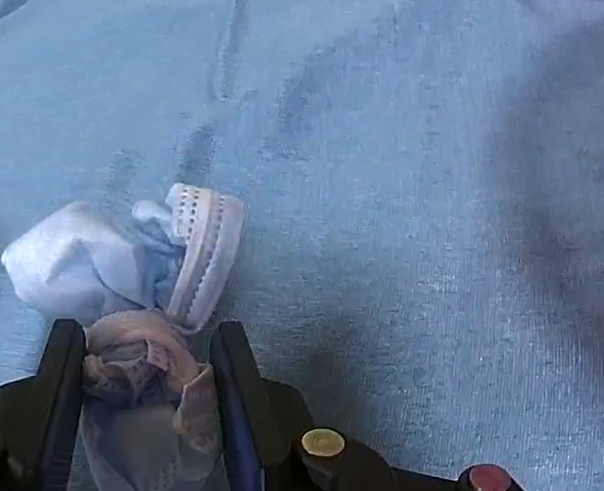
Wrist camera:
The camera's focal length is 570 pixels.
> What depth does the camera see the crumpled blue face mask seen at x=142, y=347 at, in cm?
11.1cm
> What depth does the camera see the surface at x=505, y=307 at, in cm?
20.5cm
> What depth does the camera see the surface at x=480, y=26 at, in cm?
29.7cm
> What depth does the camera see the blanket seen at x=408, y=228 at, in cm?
23.5cm
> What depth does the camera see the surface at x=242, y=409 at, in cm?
9.2cm
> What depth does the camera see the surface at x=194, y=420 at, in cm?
10.7cm
